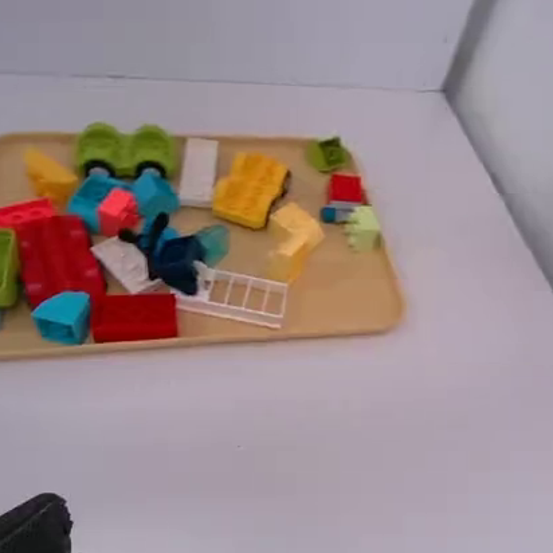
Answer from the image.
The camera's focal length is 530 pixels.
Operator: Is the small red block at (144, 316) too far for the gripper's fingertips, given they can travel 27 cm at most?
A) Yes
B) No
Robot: A
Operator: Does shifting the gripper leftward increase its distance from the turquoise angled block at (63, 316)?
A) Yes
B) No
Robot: B
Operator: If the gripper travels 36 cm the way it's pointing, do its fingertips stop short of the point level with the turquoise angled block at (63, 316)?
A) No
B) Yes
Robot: A
